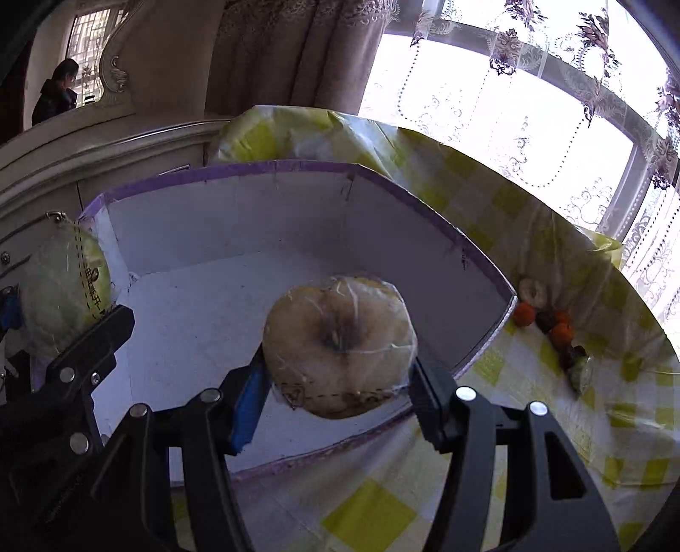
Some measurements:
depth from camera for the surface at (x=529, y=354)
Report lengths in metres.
~0.299 meters.
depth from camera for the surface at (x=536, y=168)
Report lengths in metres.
~0.370 meters.
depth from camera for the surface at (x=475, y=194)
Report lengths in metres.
~0.419 meters.
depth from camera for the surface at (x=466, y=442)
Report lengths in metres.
~0.055 meters.
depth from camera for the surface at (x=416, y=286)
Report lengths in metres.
~0.279 meters.
